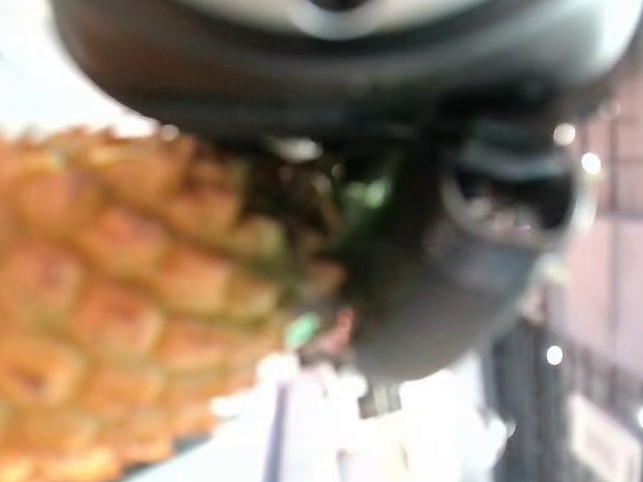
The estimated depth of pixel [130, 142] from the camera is 75 mm.
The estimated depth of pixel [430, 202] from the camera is 53 mm.
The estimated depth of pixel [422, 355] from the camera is 73 mm.
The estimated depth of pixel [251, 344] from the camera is 74 mm.
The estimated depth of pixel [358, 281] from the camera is 76 mm.
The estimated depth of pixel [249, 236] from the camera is 72 mm.
